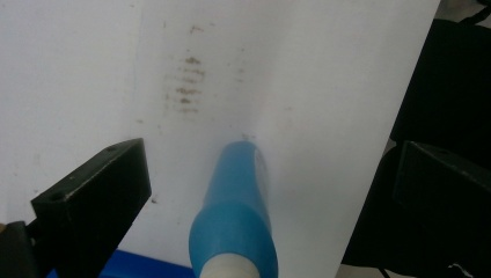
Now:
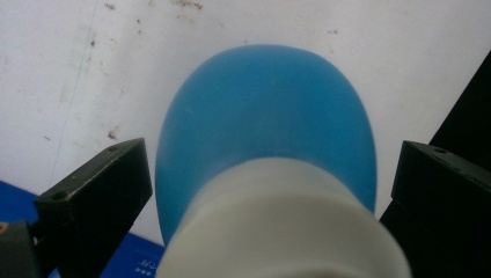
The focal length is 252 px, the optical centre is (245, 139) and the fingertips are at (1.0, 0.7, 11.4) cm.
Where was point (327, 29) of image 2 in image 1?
[283, 107]
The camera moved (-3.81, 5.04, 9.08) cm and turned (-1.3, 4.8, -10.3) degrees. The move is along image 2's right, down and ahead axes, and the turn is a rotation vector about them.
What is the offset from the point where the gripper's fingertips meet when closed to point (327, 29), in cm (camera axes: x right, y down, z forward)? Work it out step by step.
Same point in image 1: (283, 107)
Lens distortion: small
With the camera's turn undone = (283, 107) rotated by (1.3, -4.8, 10.3) degrees = (267, 107)
Disparity in y = 107 − 29 = 78 px
Pixels from centre = 107 − 139 = -32 px
Depth = (focal length × move down − pixels from centre × move ahead) ÷ disparity = (252 × 5.04 − (-32) × 9.08) ÷ 78 = (1270.08 − (-290.56)) ÷ 78 = 1560.64 ÷ 78 = 20.0 cm
Right of the camera = (x − centre x) × depth ÷ focal length = (327 − 245) × 20.0 ÷ 252 = 6.5 cm
Down from the camera = (y − centre y) × depth ÷ focal length = (29 − 139) × 20.0 ÷ 252 = -8.7 cm
Offset = (right, down, depth) − fingertips = (6.5, -8.7, 20.0) − (1.0, 0.7, 11.4) = (5.5, -9.4, 8.6) cm
Between the fingers? no
